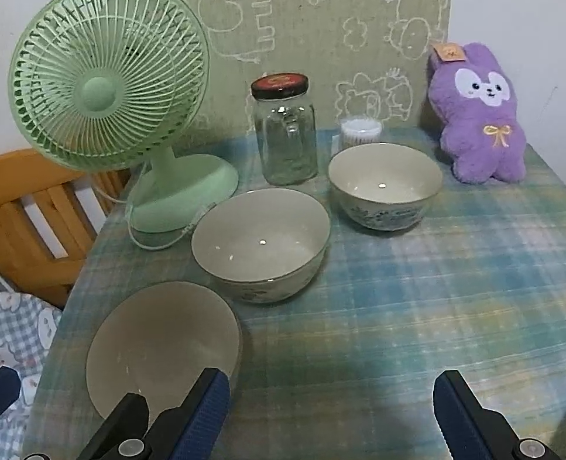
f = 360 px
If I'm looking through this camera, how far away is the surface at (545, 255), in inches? 13.3 in.
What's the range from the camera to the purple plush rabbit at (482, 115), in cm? 42.0 cm.
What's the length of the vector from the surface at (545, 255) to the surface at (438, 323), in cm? 17.8 cm.
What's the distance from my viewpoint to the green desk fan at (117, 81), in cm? 29.1 cm.
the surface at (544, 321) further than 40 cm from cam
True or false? False.
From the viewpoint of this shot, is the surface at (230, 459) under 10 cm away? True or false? False.
